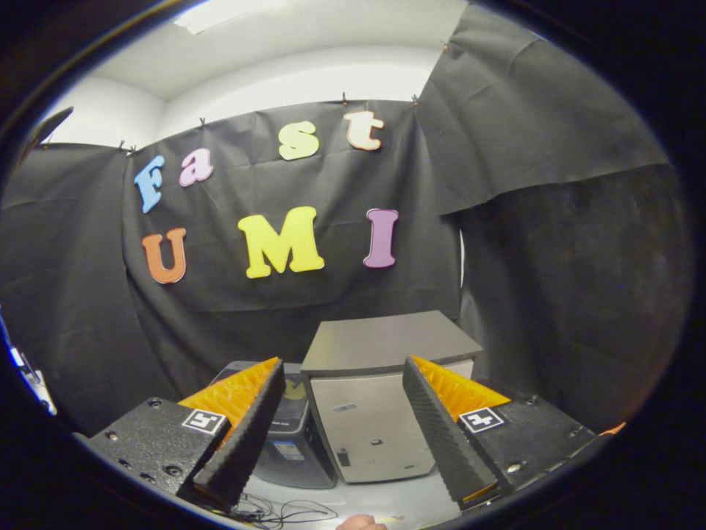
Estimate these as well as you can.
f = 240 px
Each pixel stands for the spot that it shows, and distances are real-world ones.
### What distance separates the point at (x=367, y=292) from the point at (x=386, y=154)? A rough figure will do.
Approximately 29 in

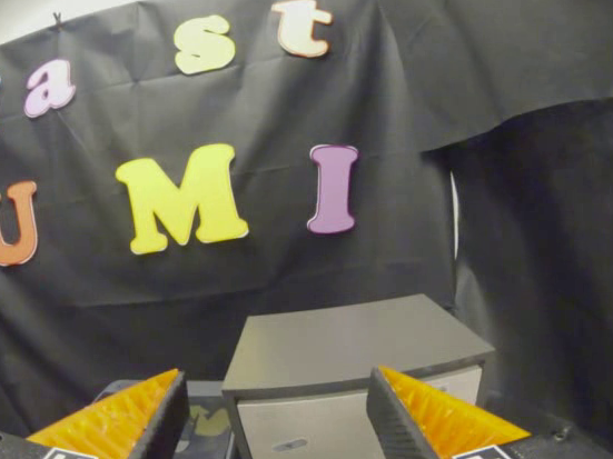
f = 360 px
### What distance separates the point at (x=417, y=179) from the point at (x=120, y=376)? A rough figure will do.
Approximately 32 in

